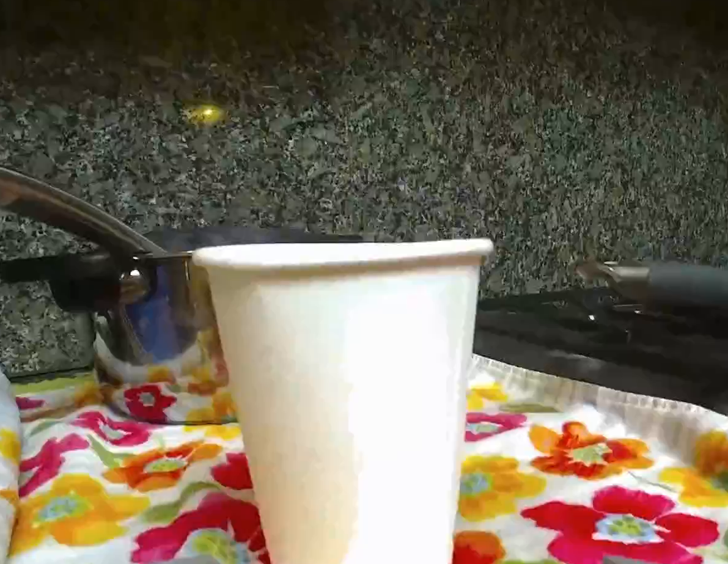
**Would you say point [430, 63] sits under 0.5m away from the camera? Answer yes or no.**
no

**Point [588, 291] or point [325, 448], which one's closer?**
point [325, 448]

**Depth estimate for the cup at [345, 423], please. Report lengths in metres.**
0.146

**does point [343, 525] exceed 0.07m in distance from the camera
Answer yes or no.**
yes

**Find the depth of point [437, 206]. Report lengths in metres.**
0.721

